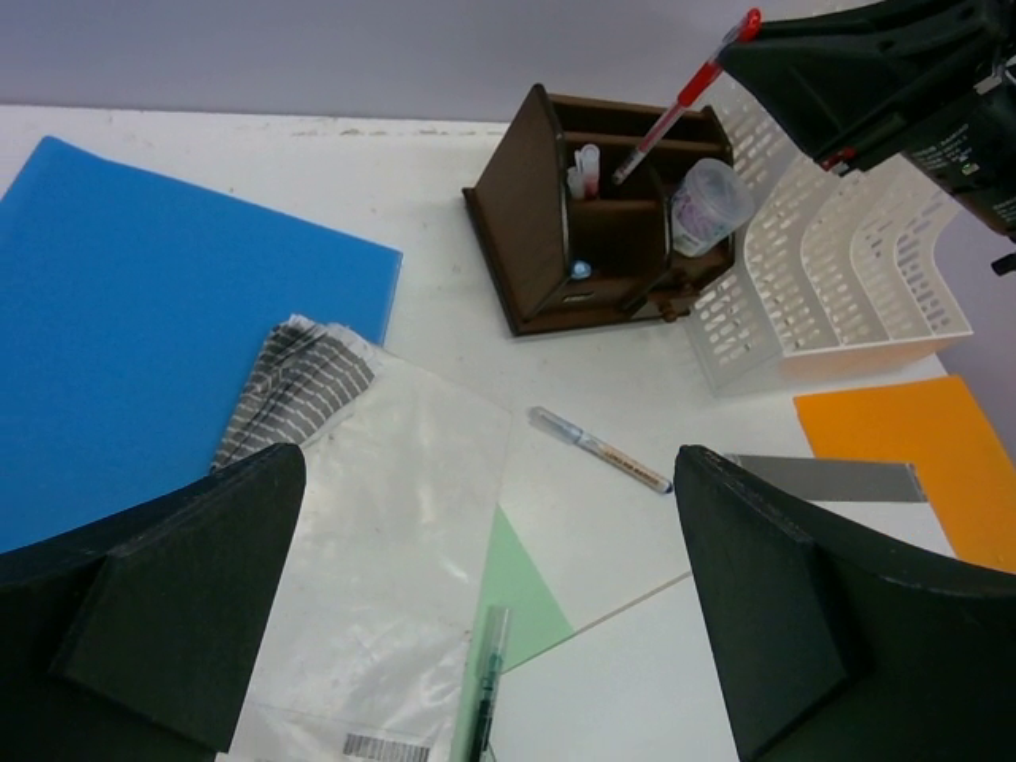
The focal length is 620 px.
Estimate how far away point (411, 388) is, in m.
0.424
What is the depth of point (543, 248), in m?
0.456
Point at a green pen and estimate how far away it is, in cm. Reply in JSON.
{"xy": [499, 618], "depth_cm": 40.4}
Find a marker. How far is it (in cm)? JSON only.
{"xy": [542, 416], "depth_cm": 48.5}
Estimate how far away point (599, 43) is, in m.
0.566
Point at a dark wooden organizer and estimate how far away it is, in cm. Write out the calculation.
Location: (534, 230)
Edges: (596, 101), (600, 325)
Apparent size = sqrt((600 - 596)**2 + (325 - 101)**2) = 224 px
True size ~ 17.7 cm
Depth = focal length * true size / apparent size = 620 * 17.7 / 224 = 49.0 cm
